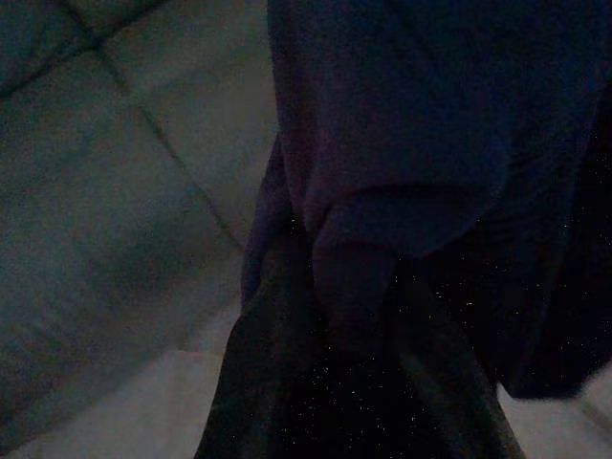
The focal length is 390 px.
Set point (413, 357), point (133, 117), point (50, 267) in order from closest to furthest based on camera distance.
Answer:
point (413, 357) < point (50, 267) < point (133, 117)

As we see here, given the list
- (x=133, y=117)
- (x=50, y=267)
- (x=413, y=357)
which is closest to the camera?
(x=413, y=357)

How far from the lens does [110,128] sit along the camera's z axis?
0.530m

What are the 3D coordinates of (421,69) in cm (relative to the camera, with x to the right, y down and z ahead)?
(1.6, -2.4, 5.6)

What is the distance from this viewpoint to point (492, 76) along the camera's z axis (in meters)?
0.062

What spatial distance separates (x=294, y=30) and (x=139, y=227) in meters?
0.439

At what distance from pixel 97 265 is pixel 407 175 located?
0.467m

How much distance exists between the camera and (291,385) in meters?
0.055

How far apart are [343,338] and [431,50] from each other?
47mm

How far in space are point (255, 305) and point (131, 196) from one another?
0.444m

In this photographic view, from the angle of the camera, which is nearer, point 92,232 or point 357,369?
point 357,369

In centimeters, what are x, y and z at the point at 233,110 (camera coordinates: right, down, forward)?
(-9.9, -16.0, 50.0)

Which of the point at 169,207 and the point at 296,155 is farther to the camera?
the point at 169,207

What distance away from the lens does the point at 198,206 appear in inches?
18.64

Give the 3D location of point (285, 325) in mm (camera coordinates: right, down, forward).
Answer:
(-4, 14, 60)

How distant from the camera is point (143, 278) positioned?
47.2 centimetres

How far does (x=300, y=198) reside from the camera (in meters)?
0.076

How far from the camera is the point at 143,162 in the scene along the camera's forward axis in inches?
18.81

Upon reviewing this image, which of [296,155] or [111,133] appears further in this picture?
[111,133]

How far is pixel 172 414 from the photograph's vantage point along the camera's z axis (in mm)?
737

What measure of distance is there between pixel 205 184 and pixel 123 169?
10.4 cm

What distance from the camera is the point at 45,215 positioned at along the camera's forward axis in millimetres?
454
